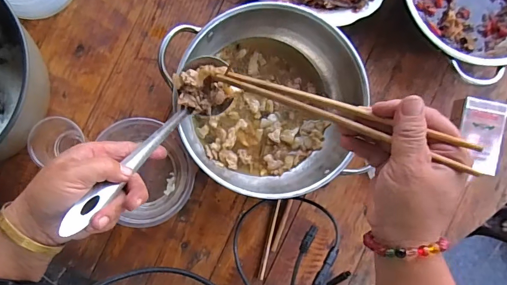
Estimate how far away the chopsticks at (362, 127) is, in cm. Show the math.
Endpoints: (213, 79), (469, 166)
Real span ≈ 23.5 cm
Span in the image = √((469 − 213)² + (166 − 79)²) = 270 px
Focal length ≈ 370 px
Depth = focal length × real span / span in the image = 370 × 23.5 / 270 = 32.2 cm
